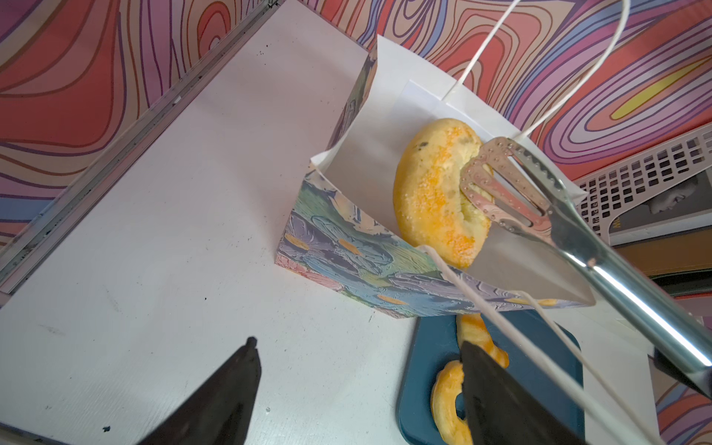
Looking through the camera, pixel x=349, y=259 is about 190mm away.
The depth of pixel x=123, y=342 is 272mm.
Pixel x=375, y=327 has a depth from the camera of 376mm.
Weighing pixel x=294, y=128 against pixel x=163, y=246 for camera distance, the nearer is pixel x=163, y=246.
In camera coordinates, pixel x=164, y=307 has a depth of 293mm.
The range from the camera to pixel x=257, y=331 is 320mm.
The distance from pixel x=164, y=307 to pixel x=257, y=331 is 109mm.
